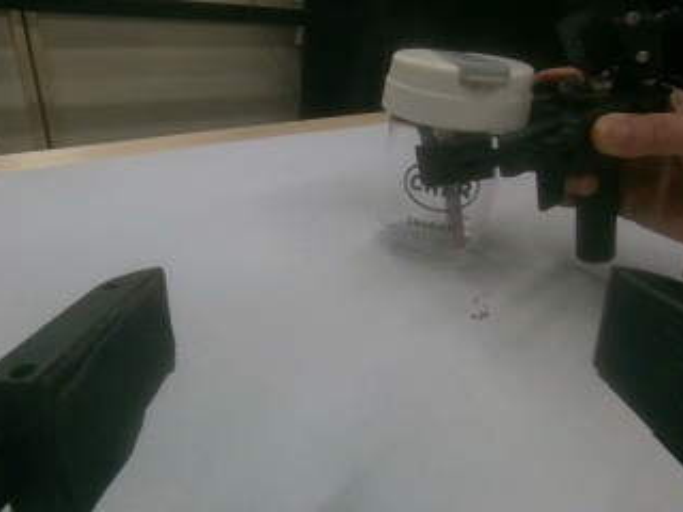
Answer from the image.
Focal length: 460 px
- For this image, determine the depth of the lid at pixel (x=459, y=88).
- About 9.0 inches
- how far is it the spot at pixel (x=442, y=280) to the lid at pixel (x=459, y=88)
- About 4.4 inches
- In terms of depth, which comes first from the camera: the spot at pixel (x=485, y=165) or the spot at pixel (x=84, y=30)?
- The spot at pixel (x=485, y=165)
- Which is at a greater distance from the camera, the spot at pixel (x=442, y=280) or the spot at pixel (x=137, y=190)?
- The spot at pixel (x=137, y=190)
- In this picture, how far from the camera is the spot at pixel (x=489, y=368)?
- About 8.7 inches
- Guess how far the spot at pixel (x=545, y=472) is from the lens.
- About 6.8 inches
